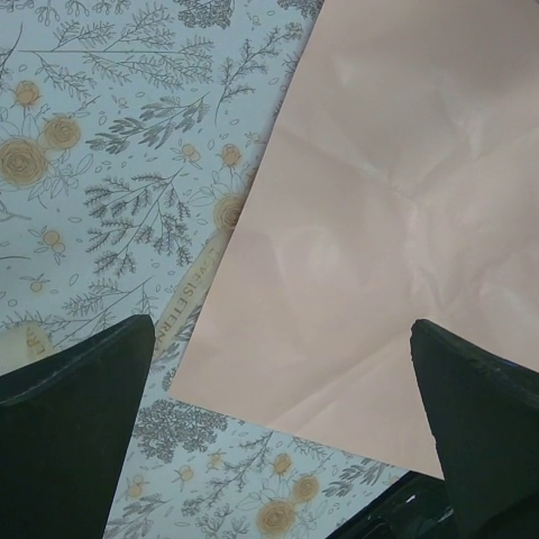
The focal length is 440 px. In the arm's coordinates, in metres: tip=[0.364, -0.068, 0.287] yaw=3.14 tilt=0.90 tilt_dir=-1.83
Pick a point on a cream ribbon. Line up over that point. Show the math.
Cream ribbon: pixel (192, 291)
Spot straight below the gripper: (194, 288)
Gap right in the image ≈ -0.002 m
Gap up in the image ≈ -0.003 m
Image right, in the arm's axes = (cos(yaw), sin(yaw)) = (cos(3.14), sin(3.14)) = (-1.000, 0.002)
Image up, in the arm's axes = (-sin(yaw), cos(yaw)) = (-0.002, -1.000)
Move = gap right × image right + gap up × image up = -0.002 × (-1.000, 0.002) + (-0.003) × (-0.002, -1.000) = (0.002, 0.003) m
Goal = tip + move = (0.364, -0.068) + (0.002, 0.003) = (0.366, -0.065) m
Length of the move = √(0.002² + 0.003²) = 0.004 m
Lined up already (within 0.02 m)? 0.004 < 0.02, so yes
